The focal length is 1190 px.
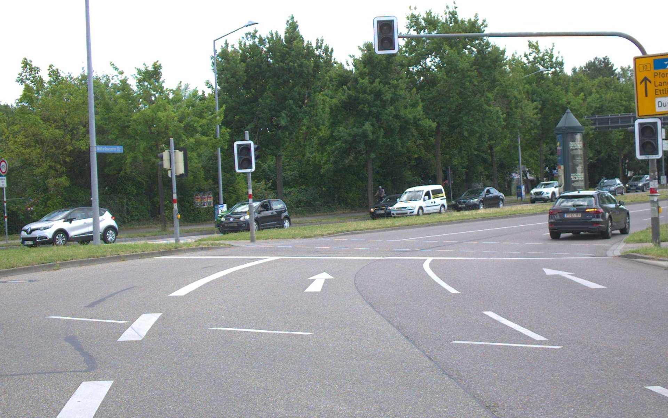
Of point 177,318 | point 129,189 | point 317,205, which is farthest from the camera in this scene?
point 317,205

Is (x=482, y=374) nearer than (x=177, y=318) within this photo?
Yes

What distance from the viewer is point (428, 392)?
29.1 ft

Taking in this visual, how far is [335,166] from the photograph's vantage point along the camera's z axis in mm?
71985

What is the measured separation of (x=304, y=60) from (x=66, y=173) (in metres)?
13.7

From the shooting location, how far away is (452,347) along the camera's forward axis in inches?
451

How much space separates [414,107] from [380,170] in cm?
437

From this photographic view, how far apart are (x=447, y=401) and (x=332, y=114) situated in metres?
56.5

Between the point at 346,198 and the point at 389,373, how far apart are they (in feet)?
230

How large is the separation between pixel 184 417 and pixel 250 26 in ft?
173

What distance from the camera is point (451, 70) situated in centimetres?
7632

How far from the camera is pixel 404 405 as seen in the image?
844 cm

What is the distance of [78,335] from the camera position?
1311 cm

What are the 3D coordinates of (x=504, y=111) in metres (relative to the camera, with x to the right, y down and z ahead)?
(11.09, -5.96, 76.59)

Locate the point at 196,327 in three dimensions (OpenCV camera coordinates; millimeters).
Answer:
(-1560, 1398, 13726)

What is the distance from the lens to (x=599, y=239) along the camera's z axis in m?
34.2

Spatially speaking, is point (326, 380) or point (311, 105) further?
point (311, 105)

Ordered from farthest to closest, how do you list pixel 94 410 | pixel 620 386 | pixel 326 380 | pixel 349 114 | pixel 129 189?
pixel 349 114 > pixel 129 189 > pixel 326 380 > pixel 620 386 > pixel 94 410

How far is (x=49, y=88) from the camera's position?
5563cm

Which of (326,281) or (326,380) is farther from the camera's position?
(326,281)

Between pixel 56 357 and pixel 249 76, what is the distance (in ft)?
170

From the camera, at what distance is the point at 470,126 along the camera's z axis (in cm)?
7746

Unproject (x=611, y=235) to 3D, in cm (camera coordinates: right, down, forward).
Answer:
(820, 90, 3498)
